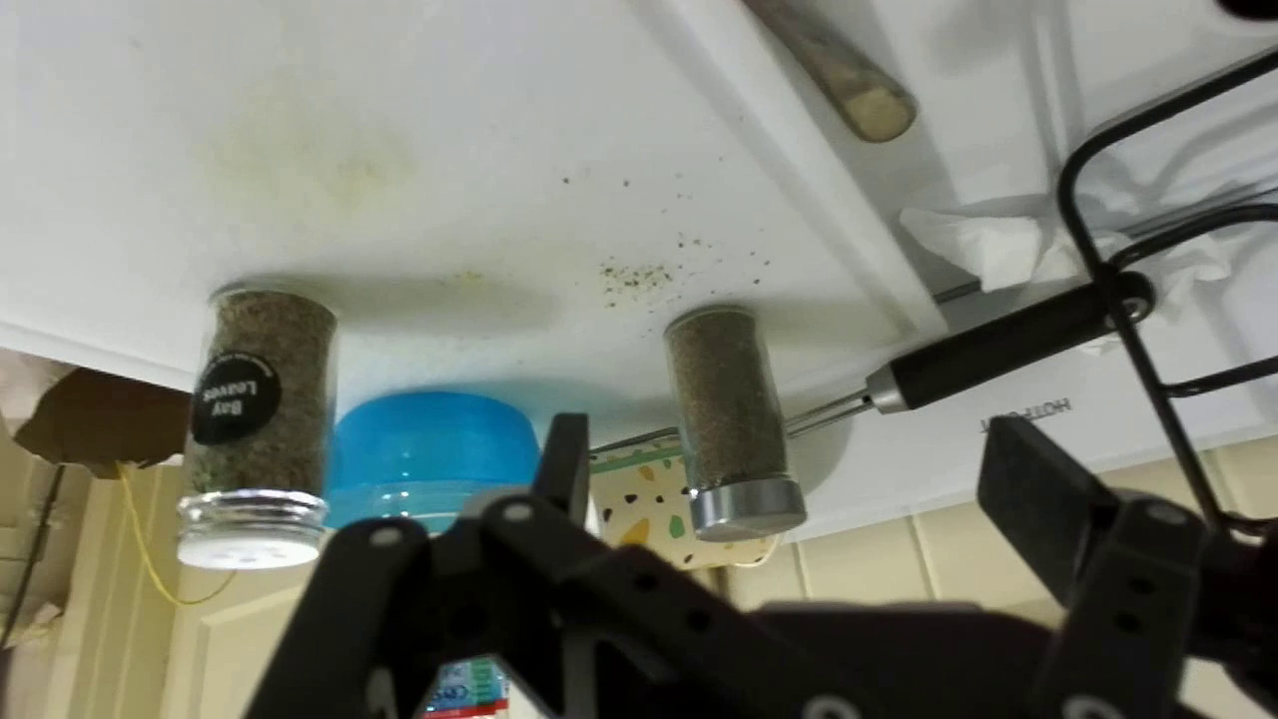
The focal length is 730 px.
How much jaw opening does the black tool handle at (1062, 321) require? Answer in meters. 0.025 m, roughly.
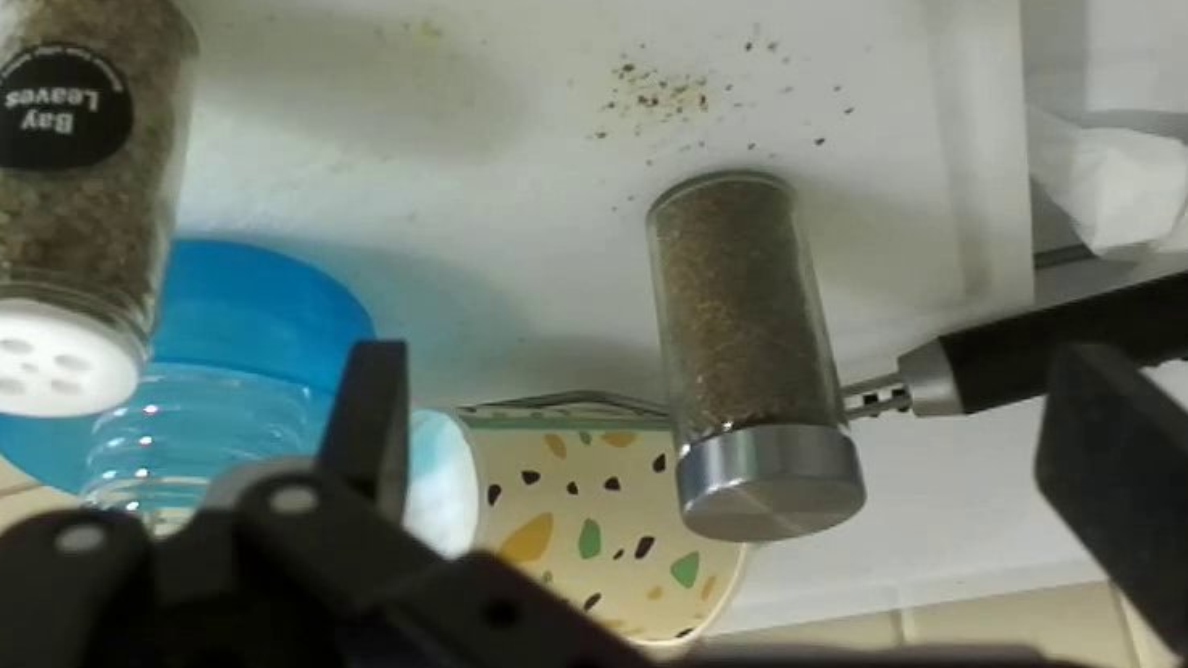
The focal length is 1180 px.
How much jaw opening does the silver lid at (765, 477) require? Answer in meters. 0.042 m, roughly.
